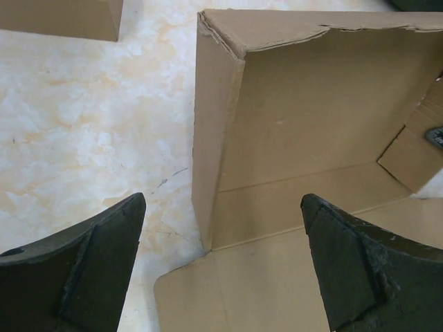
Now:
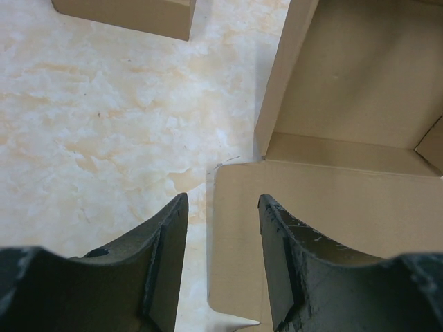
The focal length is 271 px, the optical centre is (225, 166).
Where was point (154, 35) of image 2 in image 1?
[77, 39]
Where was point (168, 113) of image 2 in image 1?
[99, 128]
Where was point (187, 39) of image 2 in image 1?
[116, 39]
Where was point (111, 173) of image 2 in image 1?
[33, 210]
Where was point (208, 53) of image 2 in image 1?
[142, 53]
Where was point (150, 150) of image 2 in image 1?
[80, 175]
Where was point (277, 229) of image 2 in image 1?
on the gripper
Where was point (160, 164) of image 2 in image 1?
[93, 191]
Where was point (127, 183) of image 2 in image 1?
[54, 218]
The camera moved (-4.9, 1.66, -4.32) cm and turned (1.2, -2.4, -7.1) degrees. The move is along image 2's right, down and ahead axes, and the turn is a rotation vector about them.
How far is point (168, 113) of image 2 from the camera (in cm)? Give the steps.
Same point in image 1: (99, 128)
Lens distortion: small
With the camera's turn undone = (99, 128) rotated by (-1.2, 2.4, 7.1) degrees = (118, 120)
Parallax in x = 118 − 168 = -50 px
Pixels from centre = 118 − 225 = -107 px
Depth = (focal length × move right − pixels from centre × move ahead) ÷ parallax = (271 × (-4.9) − (-107) × (-4.32)) ÷ (-50) = (-1327.9 − 462.24) ÷ (-50) = -1790.14 ÷ (-50) = 35.8 cm
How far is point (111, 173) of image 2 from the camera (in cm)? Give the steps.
Same point in image 1: (33, 210)
Lens distortion: small
With the camera's turn undone = (33, 210) rotated by (-1.2, 2.4, 7.1) degrees = (45, 192)
Parallax in x = 45 − 111 = -66 px
Pixels from centre = 45 − 225 = -180 px
Depth = (focal length × move right − pixels from centre × move ahead) ÷ parallax = (271 × (-4.9) − (-180) × (-4.32)) ÷ (-66) = (-1327.9 − 777.6) ÷ (-66) = -2105.5 ÷ (-66) = 31.9 cm
